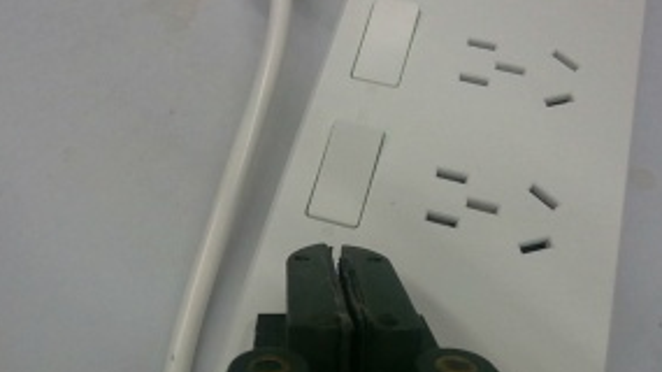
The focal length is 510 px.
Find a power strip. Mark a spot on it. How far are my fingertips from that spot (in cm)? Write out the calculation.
Where the fingertips would meet: at (329, 296), depth ≈ 11.2 cm
Power strip: at (458, 163), depth ≈ 13.2 cm
Forward = object depth − fingertip depth = 13.2 − 11.2 = 2.0 cm
Right of the fingertips ≈ 3.6 cm
Down from the fingertips ≈ -3.3 cm
Total distance = √(forward² + right² + down²) = √(2.0² + 3.6² + (-3.3)²) = 5.3 cm
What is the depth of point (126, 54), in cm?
18.0
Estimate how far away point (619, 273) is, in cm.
14.5
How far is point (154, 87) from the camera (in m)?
0.175
